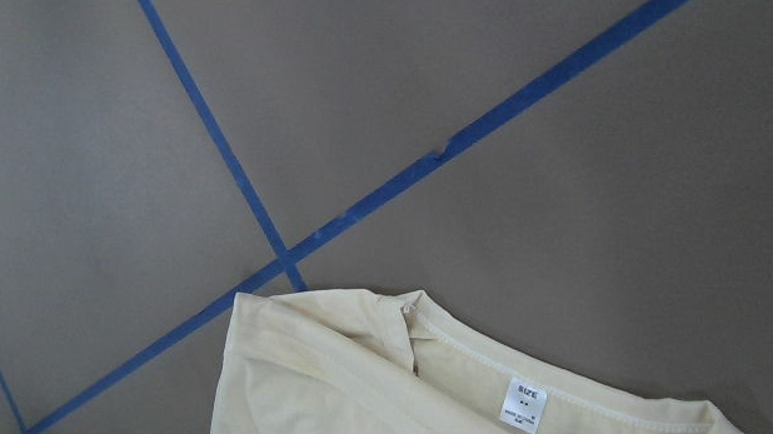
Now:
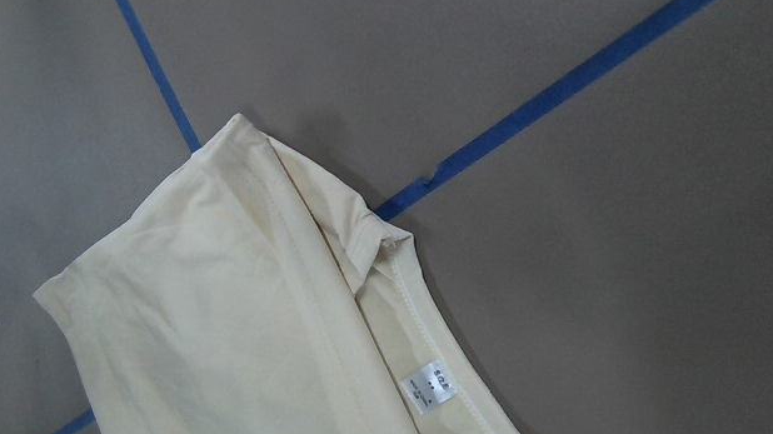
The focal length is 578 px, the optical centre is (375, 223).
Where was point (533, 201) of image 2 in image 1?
[541, 174]
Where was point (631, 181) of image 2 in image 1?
[635, 155]
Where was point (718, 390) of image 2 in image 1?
[713, 348]
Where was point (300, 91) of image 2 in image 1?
[312, 66]
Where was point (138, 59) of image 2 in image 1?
[144, 32]
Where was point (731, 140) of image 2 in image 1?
[731, 116]
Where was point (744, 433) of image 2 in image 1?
[736, 386]
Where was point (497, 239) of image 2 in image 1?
[506, 210]
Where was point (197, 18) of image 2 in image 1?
out of view
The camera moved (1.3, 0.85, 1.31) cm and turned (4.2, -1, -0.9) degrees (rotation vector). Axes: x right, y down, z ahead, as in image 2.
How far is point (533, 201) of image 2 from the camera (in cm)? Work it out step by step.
Same point in image 1: (541, 174)
Lens distortion: small
With the camera's turn undone = (541, 174) rotated by (-4.2, 1, 0.9) degrees = (552, 219)
Shift in x = 552 - 533 = 19 px
Pixels from centre = 552 - 375 = 177 px
Depth = (focal length * move right - pixels from centre * move ahead) / shift = (578 * 1.3 - 177 * 1.31) / 19 = (751.4 - 231.87) / 19 = 519.53 / 19 = 27.3 cm
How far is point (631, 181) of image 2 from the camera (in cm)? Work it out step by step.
Same point in image 1: (635, 155)
Lens distortion: small
With the camera's turn undone = (635, 155) rotated by (-4.2, 1, 0.9) degrees = (646, 201)
Shift in y = 201 - 181 = 20 px
Pixels from centre = 201 - 223 = -22 px
Depth = (focal length * move down - pixels from centre * move ahead) / shift = (578 * 0.85 - (-22) * 1.31) / 20 = (491.3 - (-28.82)) / 20 = 520.12 / 20 = 26.0 cm
